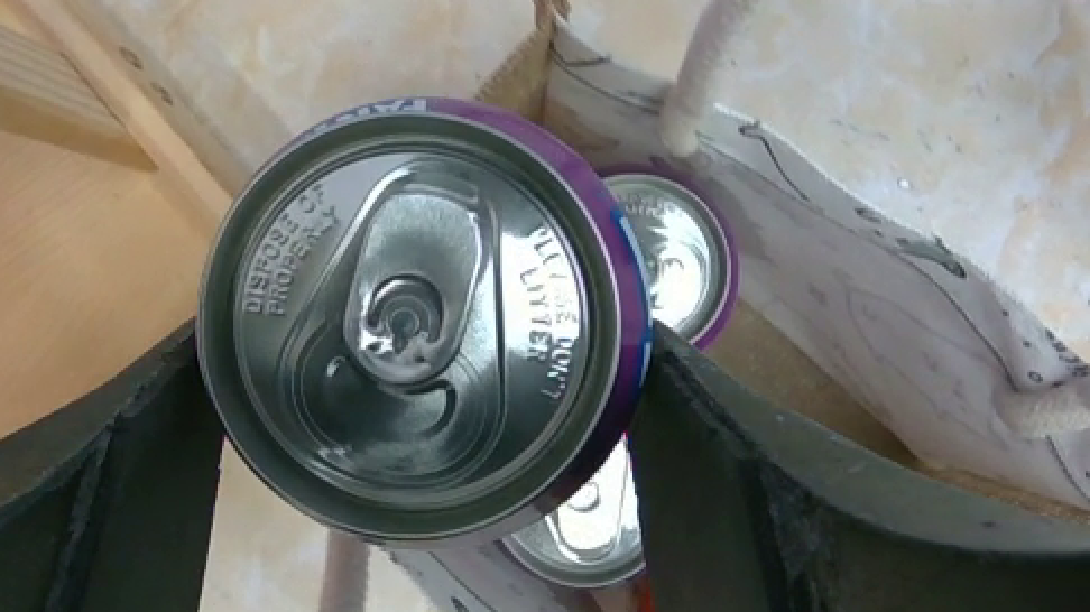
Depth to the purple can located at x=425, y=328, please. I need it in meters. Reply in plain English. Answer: Measured from the camera, the purple can located at x=425, y=328 is 0.117 m away.
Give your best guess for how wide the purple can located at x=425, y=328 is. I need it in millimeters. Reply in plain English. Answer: From the image, the width of the purple can located at x=425, y=328 is estimated at 63 mm.
